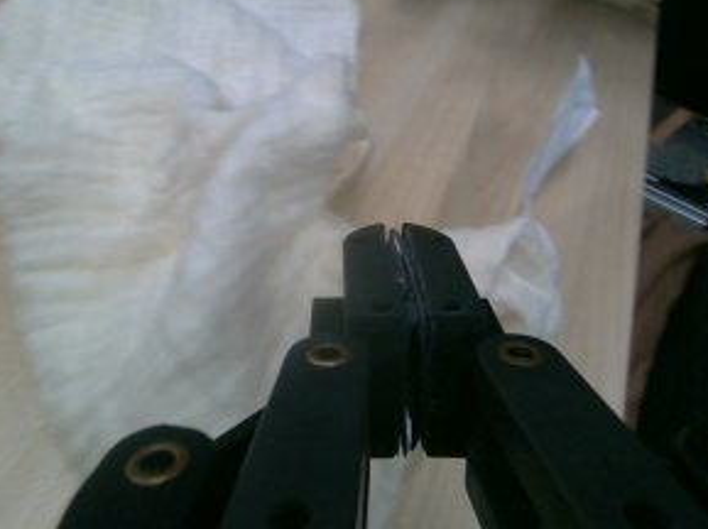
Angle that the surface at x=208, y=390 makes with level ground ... 14°
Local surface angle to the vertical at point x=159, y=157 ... 73°
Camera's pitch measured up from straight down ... 35°
